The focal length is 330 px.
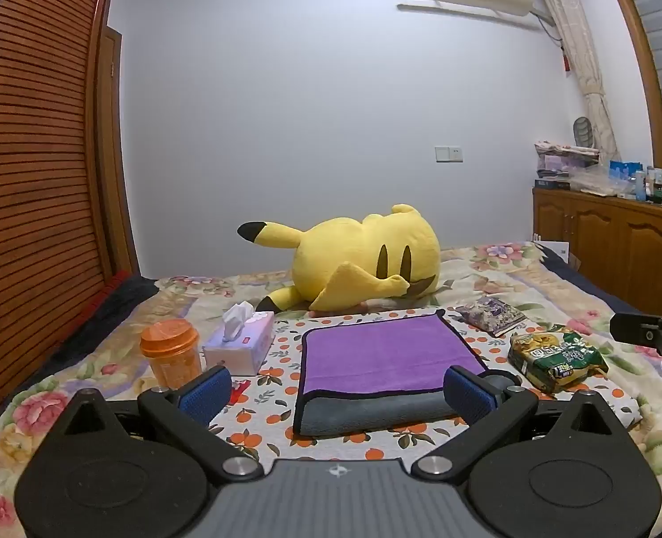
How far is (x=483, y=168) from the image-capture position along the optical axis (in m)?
1.836

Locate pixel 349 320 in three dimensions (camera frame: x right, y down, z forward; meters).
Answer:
(0.041, 0.115, 0.729)

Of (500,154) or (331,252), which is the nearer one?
(331,252)

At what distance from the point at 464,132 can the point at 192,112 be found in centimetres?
164.9

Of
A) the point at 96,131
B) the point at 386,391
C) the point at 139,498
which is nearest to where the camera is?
the point at 139,498

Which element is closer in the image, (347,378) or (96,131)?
(347,378)

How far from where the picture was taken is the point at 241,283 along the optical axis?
112.3 cm

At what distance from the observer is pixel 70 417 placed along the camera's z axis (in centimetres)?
6.5

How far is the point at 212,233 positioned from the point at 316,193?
675mm

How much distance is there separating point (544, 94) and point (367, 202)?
4.967ft

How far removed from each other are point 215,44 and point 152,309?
1.714 meters

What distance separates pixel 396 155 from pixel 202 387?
1.905m

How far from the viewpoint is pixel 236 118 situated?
1746mm

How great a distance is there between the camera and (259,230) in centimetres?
83.4

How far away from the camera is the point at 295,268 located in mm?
852

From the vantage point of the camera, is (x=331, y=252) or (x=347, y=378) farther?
(x=331, y=252)

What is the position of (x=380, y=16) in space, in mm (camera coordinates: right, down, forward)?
(291, -1585, 1594)

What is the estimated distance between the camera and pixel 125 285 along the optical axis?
2.934ft

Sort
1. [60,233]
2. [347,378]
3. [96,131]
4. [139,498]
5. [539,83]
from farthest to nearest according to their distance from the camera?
[539,83], [96,131], [60,233], [347,378], [139,498]

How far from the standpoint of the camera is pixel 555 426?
64mm

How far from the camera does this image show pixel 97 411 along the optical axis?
0.069 m

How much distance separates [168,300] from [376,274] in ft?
2.032

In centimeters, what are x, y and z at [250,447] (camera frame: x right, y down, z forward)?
(-10.1, 21.9, 35.8)
